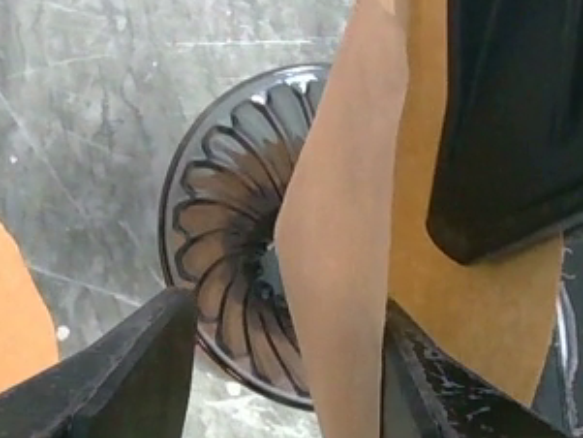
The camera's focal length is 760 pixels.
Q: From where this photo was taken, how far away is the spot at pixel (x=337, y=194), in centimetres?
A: Roughly 13.7 cm.
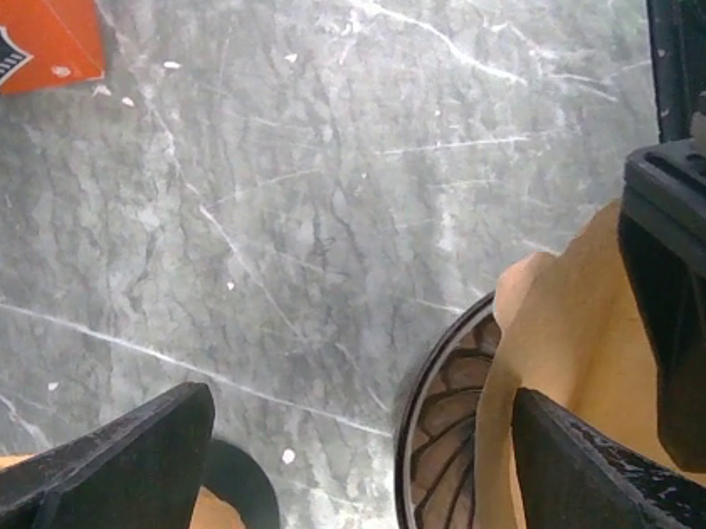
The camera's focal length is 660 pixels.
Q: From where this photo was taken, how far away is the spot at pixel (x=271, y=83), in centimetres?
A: Roughly 38.4 cm.
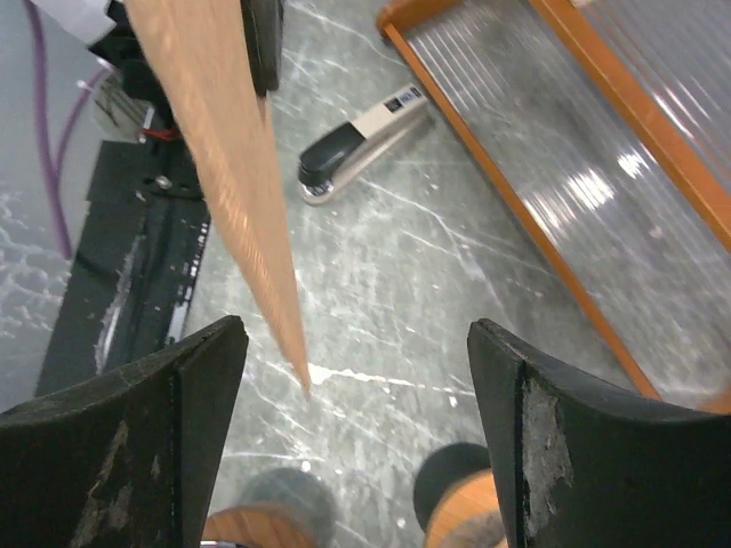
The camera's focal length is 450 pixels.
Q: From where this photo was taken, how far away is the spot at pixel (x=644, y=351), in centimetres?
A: Roughly 41.4 cm.
